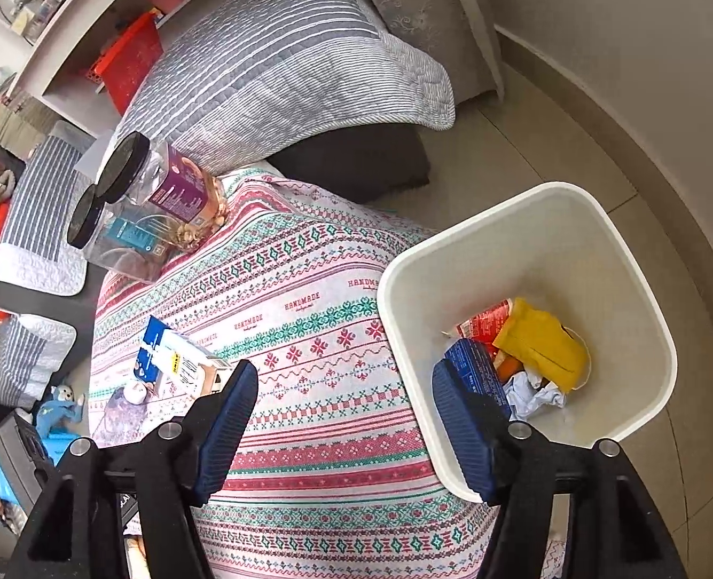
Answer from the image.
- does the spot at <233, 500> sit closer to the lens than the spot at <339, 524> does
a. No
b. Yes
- a
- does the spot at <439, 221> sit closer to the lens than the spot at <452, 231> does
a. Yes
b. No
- b
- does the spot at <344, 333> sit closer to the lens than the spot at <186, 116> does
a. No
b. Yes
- b
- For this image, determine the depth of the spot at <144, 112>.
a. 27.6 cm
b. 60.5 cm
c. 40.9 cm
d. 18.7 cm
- c
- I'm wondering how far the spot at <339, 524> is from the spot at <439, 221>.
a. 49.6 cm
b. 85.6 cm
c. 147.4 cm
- a
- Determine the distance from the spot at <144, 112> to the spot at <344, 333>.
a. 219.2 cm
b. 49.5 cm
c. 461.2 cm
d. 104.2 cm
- b
